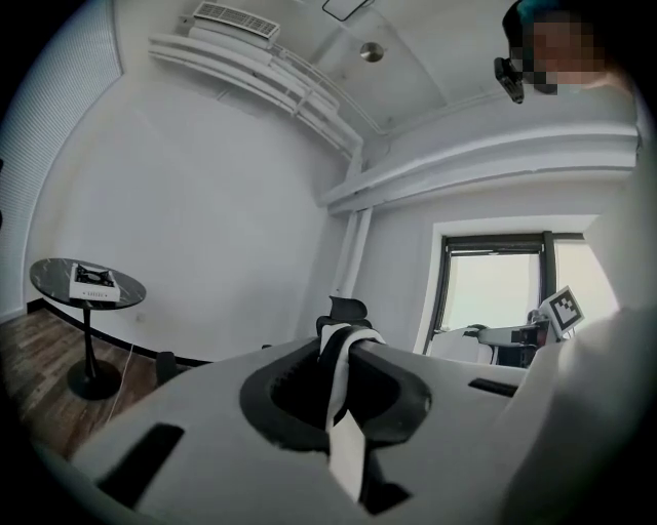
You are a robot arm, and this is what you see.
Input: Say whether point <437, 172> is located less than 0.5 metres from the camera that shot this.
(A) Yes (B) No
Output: (B)
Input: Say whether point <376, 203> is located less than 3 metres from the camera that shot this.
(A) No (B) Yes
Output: (B)
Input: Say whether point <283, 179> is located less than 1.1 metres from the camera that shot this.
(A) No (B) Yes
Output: (A)
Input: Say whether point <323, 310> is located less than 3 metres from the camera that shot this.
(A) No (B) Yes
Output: (B)
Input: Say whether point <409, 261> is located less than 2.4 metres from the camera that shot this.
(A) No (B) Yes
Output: (B)
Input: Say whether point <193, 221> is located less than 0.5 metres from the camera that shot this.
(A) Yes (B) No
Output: (B)
